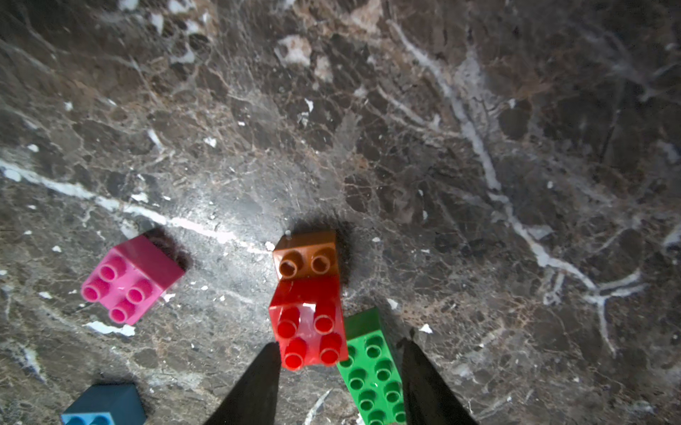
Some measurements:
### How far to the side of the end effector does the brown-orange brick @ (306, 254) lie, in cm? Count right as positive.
-1.6

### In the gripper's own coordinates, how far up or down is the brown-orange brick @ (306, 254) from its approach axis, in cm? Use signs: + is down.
-2.0

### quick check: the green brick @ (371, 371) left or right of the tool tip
right

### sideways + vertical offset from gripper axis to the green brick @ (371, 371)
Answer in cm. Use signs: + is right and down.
(1.9, 4.7)

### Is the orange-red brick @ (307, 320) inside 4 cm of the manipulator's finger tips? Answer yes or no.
yes

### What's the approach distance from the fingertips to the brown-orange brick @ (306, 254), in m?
0.036

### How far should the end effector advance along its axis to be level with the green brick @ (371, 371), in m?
0.024

